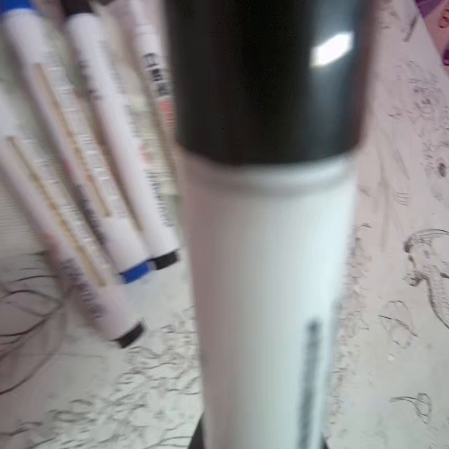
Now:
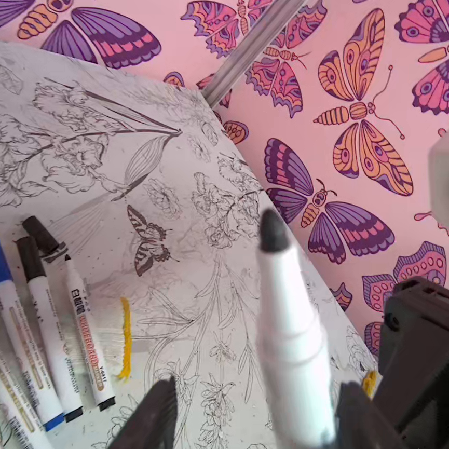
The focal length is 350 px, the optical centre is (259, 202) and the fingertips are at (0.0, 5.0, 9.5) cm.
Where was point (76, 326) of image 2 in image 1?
[156, 118]
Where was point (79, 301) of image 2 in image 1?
[158, 76]
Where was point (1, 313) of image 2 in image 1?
[22, 72]
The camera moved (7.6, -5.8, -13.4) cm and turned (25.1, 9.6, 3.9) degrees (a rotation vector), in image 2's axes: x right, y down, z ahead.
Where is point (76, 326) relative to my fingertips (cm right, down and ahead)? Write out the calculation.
In image 1: (156, 118)
Lens distortion: small, but non-square pixels can throw off triangulation
Estimated depth ~ 29.5 cm
Right of the camera ~ -15.4 cm
Down from the camera ~ 9.8 cm
Offset = (right, down, depth) - fingertips = (-15.4, 9.8, 29.5) - (0.0, 5.0, 9.5) = (-15.4, 4.8, 20.0) cm
Between the fingers? no
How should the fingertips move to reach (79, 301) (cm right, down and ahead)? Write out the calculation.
In image 1: (158, 76)
Lens distortion: small, but non-square pixels can throw off triangulation
Estimated depth ~ 29.7 cm
Right of the camera ~ -15.3 cm
Down from the camera ~ 7.9 cm
Offset = (right, down, depth) - fingertips = (-15.3, 7.9, 29.7) - (0.0, 5.0, 9.5) = (-15.3, 2.9, 20.2) cm
Between the fingers? no
